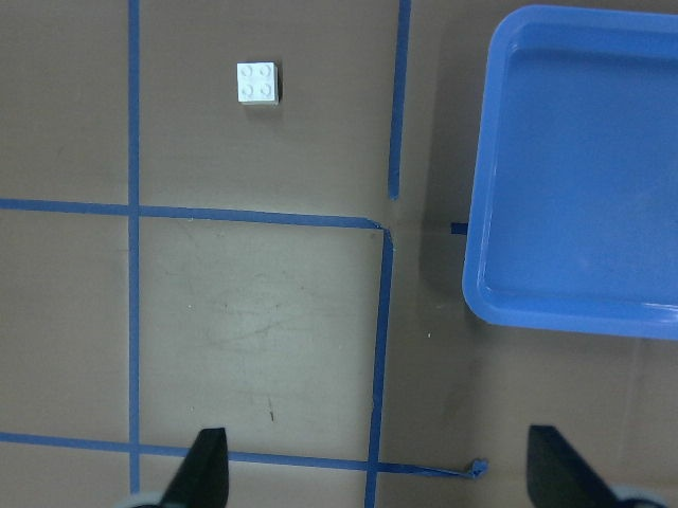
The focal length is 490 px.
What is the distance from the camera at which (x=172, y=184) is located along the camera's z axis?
0.460 metres

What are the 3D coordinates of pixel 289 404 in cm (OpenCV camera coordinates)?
(-5.1, 14.7, 48.3)

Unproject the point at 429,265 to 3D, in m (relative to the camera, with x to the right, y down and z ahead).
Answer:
(0.082, 0.008, 0.458)

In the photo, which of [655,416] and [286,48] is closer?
[286,48]

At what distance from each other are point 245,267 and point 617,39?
38.1cm

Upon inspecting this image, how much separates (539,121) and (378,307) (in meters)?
0.221

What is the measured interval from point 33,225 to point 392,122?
355mm

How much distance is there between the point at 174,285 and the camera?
47.2 centimetres

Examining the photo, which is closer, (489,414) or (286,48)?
(286,48)

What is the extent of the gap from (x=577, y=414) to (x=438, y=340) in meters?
0.153

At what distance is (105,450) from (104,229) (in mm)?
227

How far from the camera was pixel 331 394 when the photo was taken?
1.575 feet

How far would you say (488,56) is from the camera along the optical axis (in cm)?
40.1

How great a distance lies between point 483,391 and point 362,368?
11.8 centimetres

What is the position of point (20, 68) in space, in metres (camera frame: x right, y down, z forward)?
(-0.296, -0.173, 0.450)

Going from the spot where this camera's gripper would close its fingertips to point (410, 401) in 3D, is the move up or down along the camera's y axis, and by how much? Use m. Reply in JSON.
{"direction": "down", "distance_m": 0.084}

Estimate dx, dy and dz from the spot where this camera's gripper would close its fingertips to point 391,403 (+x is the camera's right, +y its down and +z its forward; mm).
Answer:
(36, 87, 318)

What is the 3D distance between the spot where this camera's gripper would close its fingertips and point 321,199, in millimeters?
316

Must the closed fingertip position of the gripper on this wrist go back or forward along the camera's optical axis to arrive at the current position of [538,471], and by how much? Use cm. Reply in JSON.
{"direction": "back", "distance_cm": 2.3}

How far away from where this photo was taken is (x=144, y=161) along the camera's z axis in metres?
0.458

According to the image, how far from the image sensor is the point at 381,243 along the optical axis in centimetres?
45.8

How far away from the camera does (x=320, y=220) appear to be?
0.457 m

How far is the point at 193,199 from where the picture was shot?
18.13 inches

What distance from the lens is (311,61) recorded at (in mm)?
439
